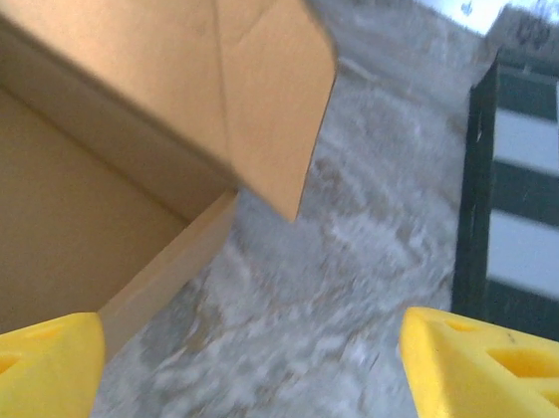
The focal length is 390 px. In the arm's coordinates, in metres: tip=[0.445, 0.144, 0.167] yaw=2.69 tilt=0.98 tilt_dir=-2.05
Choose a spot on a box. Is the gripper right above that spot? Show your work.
Box: pixel (115, 85)
Going straight down, the gripper lands at: (242, 379)
Offset right in the image ~ -0.072 m
Offset up in the image ~ 0.144 m
Image right, in the arm's axes = (cos(yaw), sin(yaw)) = (cos(2.69), sin(2.69)) = (-0.900, 0.436)
Image up, in the arm's axes = (-sin(yaw), cos(yaw)) = (-0.436, -0.900)
Move = offset right * image right + offset up * image up = -0.072 * (-0.900, 0.436) + 0.144 * (-0.436, -0.900) = (0.002, -0.161) m
Goal = tip + move = (0.445, 0.144) + (0.002, -0.161) = (0.447, -0.017) m
Distance to move = sqrt(0.002**2 + (-0.161)**2) = 0.161 m
Lined up (within 0.02 m)? 0.161 >= 0.02, so no
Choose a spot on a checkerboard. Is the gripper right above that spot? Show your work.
Checkerboard: pixel (509, 284)
Going straight down, the gripper lands at: (242, 379)
Offset right in the image ~ 0.141 m
Offset up in the image ~ 0.039 m
Image right, in the arm's axes = (cos(yaw), sin(yaw)) = (cos(2.69), sin(2.69)) = (-0.900, 0.436)
Image up, in the arm's axes = (-sin(yaw), cos(yaw)) = (-0.436, -0.900)
Move = offset right * image right + offset up * image up = 0.141 * (-0.900, 0.436) + 0.039 * (-0.436, -0.900) = (-0.144, 0.026) m
Goal = tip + move = (0.445, 0.144) + (-0.144, 0.026) = (0.301, 0.170) m
Distance to move = sqrt((-0.144)**2 + 0.026**2) = 0.146 m
Lined up (within 0.02 m)? 0.146 >= 0.02, so no
